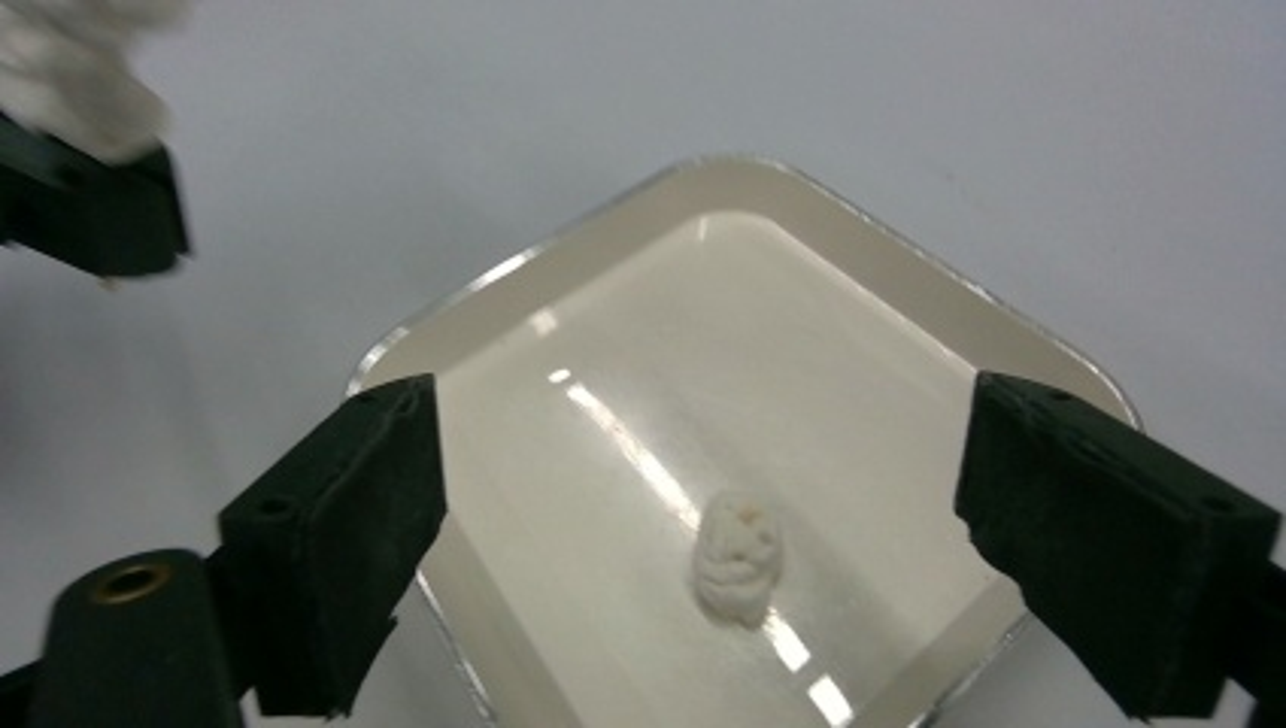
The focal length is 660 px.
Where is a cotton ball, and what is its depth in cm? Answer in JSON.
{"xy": [738, 538], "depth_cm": 14.1}
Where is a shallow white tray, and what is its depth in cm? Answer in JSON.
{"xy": [729, 341], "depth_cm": 18.7}
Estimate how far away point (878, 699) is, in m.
0.129
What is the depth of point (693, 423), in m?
0.173
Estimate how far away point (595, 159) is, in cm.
24.6
